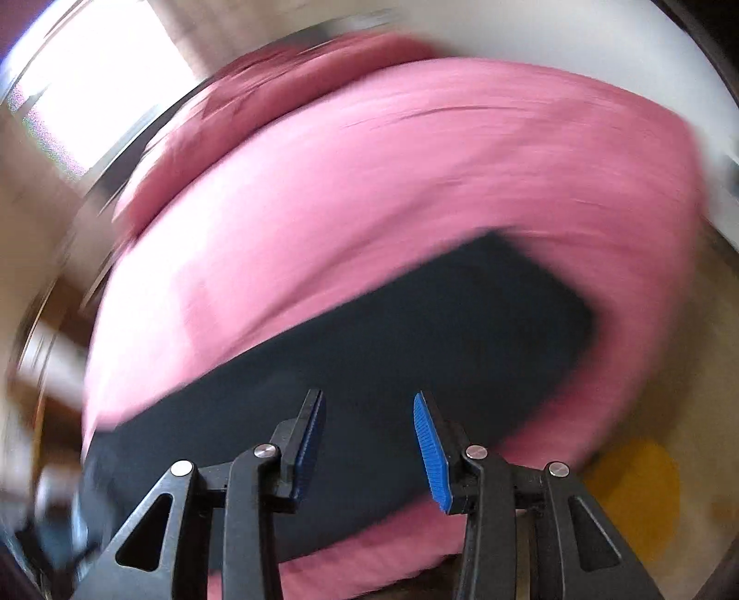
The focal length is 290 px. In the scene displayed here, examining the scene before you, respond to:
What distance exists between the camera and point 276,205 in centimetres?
38.2

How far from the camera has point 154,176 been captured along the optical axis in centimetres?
75.8

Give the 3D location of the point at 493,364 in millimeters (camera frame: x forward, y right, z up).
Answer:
(173, 83, -29)

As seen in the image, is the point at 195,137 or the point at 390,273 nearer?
the point at 390,273

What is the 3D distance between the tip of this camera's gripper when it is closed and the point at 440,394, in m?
0.07

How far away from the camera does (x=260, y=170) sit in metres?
0.51

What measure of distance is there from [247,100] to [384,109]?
0.70 metres

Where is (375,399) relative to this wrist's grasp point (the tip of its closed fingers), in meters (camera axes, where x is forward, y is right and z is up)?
(0.057, 0.004, -0.016)

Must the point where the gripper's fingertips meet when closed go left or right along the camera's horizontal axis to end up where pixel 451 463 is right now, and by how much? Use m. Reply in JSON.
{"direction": "right", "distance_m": 0.022}

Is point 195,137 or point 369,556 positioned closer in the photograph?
point 369,556

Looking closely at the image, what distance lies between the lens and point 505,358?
6.79 inches

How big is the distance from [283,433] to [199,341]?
267 millimetres

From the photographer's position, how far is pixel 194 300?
337mm

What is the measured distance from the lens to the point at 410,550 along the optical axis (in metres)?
0.14

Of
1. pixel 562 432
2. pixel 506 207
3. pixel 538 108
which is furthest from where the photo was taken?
pixel 538 108

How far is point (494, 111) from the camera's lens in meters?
0.35

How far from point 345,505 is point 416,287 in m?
0.17

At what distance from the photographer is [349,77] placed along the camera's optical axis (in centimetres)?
83.0

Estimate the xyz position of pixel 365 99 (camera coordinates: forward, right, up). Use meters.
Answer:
(0.574, -0.007, 0.574)

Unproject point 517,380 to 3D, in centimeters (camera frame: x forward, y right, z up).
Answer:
(16.3, 9.6, -3.9)

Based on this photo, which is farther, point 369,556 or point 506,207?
point 506,207

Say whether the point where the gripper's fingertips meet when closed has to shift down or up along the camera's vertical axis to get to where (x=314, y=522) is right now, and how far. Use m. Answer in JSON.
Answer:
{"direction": "down", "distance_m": 0.109}

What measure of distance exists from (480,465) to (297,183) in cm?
44.2

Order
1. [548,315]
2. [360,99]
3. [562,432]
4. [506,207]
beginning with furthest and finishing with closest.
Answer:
[360,99] > [506,207] > [548,315] > [562,432]

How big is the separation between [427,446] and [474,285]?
152mm

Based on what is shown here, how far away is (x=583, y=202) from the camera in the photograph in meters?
0.21

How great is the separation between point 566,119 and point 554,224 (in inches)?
11.84
